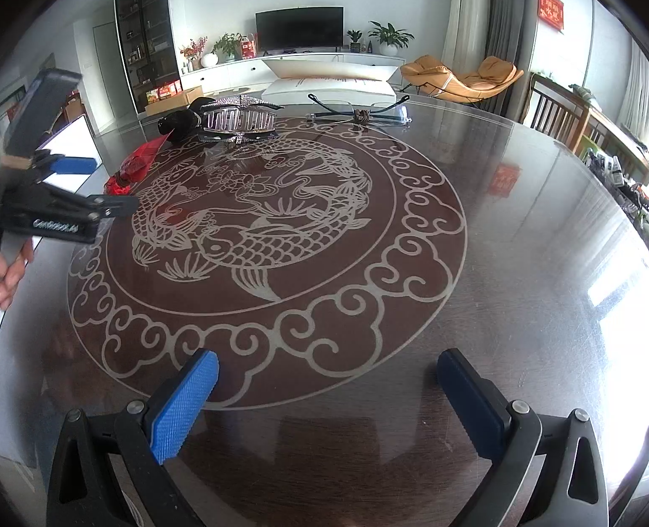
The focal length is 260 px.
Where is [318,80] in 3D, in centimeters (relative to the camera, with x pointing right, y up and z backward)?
(-1.0, 30.3, -35.2)

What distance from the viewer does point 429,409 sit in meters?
0.094

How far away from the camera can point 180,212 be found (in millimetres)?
180

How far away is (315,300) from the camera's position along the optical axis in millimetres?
130

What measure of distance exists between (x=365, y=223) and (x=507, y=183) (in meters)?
0.179

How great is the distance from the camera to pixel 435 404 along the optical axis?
95 mm

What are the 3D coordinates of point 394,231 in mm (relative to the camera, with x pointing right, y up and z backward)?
(44, 20, -160)

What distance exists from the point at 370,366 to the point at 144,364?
116mm

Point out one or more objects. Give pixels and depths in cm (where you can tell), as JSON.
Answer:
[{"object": "red bag", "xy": [136, 165], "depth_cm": 16.7}, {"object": "glasses", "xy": [355, 112]}]

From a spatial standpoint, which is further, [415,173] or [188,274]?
[415,173]

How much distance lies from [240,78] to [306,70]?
2543 mm

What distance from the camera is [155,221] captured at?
175 mm

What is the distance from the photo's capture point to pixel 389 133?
0.857 ft

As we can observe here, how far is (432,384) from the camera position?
0.101m

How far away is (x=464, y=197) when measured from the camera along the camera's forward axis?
18.8cm

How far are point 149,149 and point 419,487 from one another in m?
0.282

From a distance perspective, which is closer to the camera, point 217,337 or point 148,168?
point 217,337

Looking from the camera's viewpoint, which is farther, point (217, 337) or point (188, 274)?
point (188, 274)
